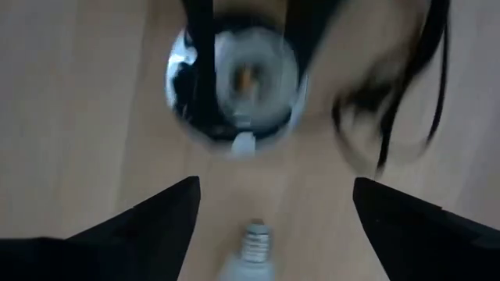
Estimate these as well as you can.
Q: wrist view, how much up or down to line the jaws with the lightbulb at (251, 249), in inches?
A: 4.4 in down
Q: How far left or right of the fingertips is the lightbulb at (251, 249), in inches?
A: 0.4 in left
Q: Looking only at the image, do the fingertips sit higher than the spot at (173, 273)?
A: yes
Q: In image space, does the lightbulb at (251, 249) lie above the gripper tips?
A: no
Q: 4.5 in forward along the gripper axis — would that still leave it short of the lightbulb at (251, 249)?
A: no
